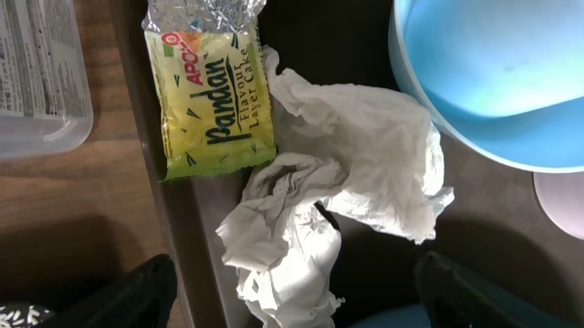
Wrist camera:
Suppose a toss meant for the white tissue at (361, 126) hit the yellow-green wrapper at (207, 65) instead. Did it go wide to the left or right of the target, as seen by the camera?
Answer:
Left.
Suppose you tipped the photo onto its side so its top edge faced right. Which of the white tissue at (361, 126) or the yellow-green wrapper at (207, 65) would sit nearer the left edge?
Answer:
The white tissue.
Want the light-blue bowl at (532, 140) closer to the image centre? Push it from which side, right or left?
Answer:
Right.
Which direction, left or right, is a sideways-moving arm going if it passes over the white tissue at (361, 126) before the yellow-green wrapper at (207, 65)?
Answer:
Left.
